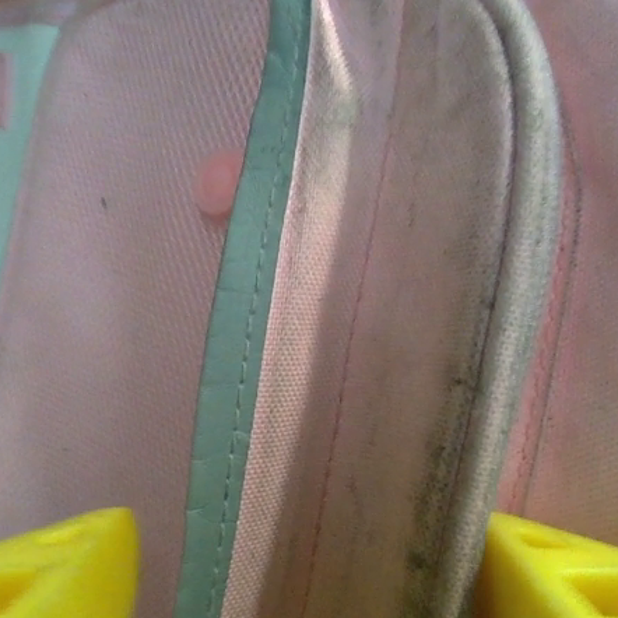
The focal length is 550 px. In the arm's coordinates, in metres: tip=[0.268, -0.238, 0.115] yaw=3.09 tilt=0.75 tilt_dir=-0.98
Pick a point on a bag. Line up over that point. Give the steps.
Bag: at (129, 280)
Spot straight below the gripper: (330, 526)
Error right in the image ≈ -0.056 m
Error up in the image ≈ 0.053 m
Image right, in the arm's axes = (cos(yaw), sin(yaw)) = (cos(3.09), sin(3.09)) = (-0.999, 0.052)
Image up, in the arm's axes = (-sin(yaw), cos(yaw)) = (-0.052, -0.999)
Move = error right × image right + error up × image up = -0.056 × (-0.999, 0.052) + 0.053 × (-0.052, -0.999) = (0.053, -0.056) m
Target = tip + move = (0.268, -0.238) + (0.053, -0.056) = (0.321, -0.294) m
Distance to move = √(0.053² + (-0.056)²) = 0.077 m
Lined up before the move (within 0.02 m)? 0.077 ≥ 0.02, so no
